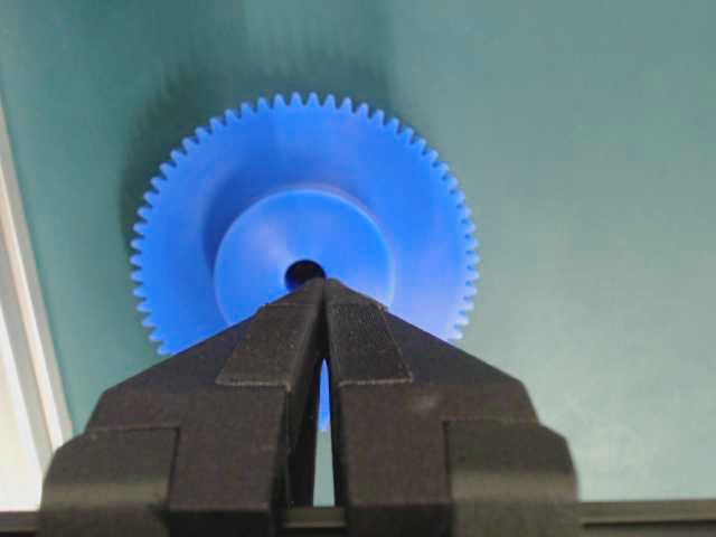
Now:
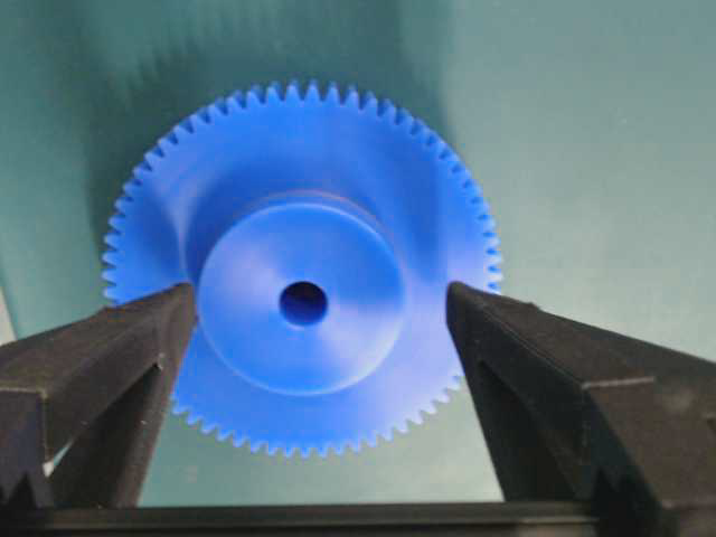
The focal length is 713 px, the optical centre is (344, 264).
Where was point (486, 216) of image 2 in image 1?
[462, 205]
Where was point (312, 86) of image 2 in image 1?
[313, 94]
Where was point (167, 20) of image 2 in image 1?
[190, 44]
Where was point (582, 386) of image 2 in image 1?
on the gripper
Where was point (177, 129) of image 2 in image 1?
[199, 130]
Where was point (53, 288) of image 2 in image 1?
[84, 276]
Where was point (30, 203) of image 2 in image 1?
[68, 200]
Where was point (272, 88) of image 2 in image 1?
[279, 96]
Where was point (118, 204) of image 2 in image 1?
[146, 196]
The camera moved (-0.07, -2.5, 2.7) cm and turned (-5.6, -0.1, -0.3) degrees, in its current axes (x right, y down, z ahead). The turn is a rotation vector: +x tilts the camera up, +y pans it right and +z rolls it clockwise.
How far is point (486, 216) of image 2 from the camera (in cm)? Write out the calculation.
Same point in image 1: (462, 205)
Lens distortion: small
Corrected for the turn = (462, 205) rotated by (5.6, 0.1, 0.3) degrees = (465, 135)
Disparity in y = 135 - 216 = -81 px
Pixels from centre = 135 - 264 = -129 px
Depth = (focal length · move down - pixels from centre · move ahead) / disparity = (713 · (-2.5) - (-129) · 2.7) / (-81) = (-1782.5 - (-348.3)) / (-81) = -1434.2 / (-81) = 17.7 cm
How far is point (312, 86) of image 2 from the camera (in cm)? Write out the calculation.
Same point in image 1: (313, 94)
Lens distortion: small
Corrected for the turn = (313, 94) rotated by (5.6, 0.1, 0.3) degrees = (314, 18)
Disparity in y = 18 - 86 = -68 px
Pixels from centre = 18 - 264 = -246 px
Depth = (focal length · move down - pixels from centre · move ahead) / disparity = (713 · (-2.5) - (-246) · 2.7) / (-68) = (-1782.5 - (-664.2)) / (-68) = -1118.3 / (-68) = 16.4 cm
